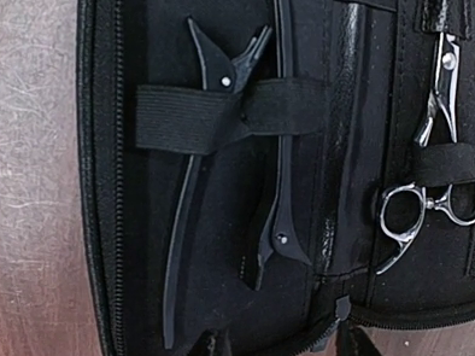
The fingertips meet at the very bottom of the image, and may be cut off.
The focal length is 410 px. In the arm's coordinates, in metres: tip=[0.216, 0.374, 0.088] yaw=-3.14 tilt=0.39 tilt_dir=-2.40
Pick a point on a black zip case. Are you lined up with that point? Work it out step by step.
Black zip case: at (127, 22)
Spot straight below the gripper: (242, 264)
Gap right in the picture ≈ -0.033 m
Gap up in the picture ≈ 0.082 m
Picture right, in the arm's axes = (cos(yaw), sin(yaw)) = (cos(-3.14), sin(-3.14)) = (-1.000, -0.002)
Picture up, in the arm's axes = (-sin(yaw), cos(yaw)) = (0.002, -1.000)
Move = gap right × picture right + gap up × picture up = -0.033 × (-1.000, -0.002) + 0.082 × (0.002, -1.000) = (0.033, -0.082) m
Target = tip + move = (0.216, 0.374) + (0.033, -0.082) = (0.249, 0.292) m
Distance to move = √(0.033² + (-0.082)²) = 0.088 m
Lined up (within 0.02 m)? 0.088 ≥ 0.02, so no
